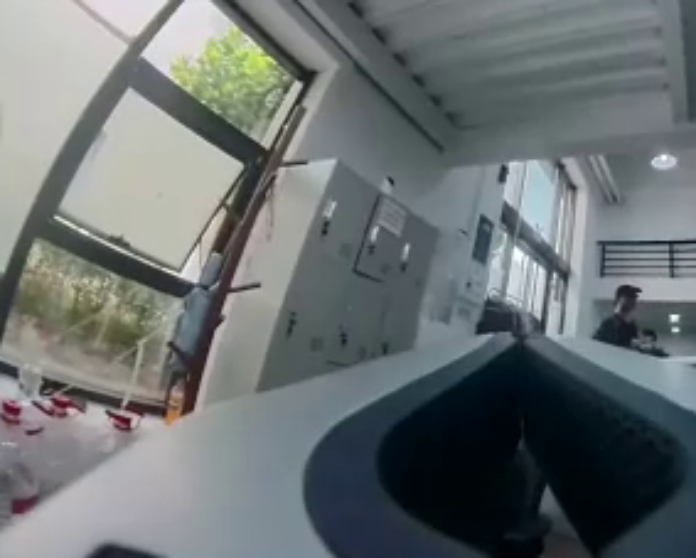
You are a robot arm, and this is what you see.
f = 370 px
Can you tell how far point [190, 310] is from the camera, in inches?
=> 44 inches
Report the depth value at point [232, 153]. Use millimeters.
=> 2247 millimeters
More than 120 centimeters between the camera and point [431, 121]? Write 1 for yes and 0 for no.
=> 1
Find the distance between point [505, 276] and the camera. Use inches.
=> 171 inches
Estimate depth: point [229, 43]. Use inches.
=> 84 inches
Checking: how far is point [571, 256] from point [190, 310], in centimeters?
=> 481 centimeters
